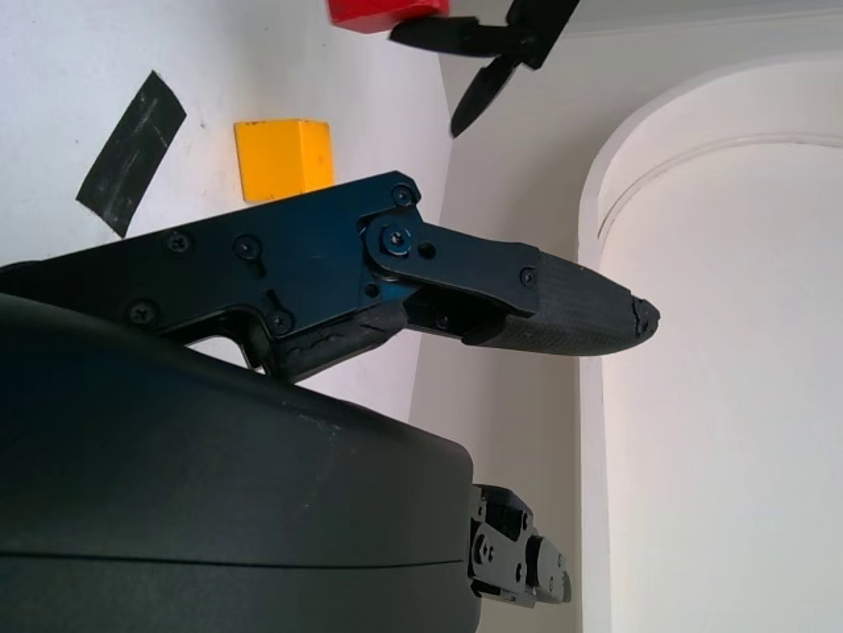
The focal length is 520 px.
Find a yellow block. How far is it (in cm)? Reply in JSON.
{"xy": [285, 157], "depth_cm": 31.1}
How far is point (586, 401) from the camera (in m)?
0.528
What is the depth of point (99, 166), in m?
0.220
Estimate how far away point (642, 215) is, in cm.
71.3
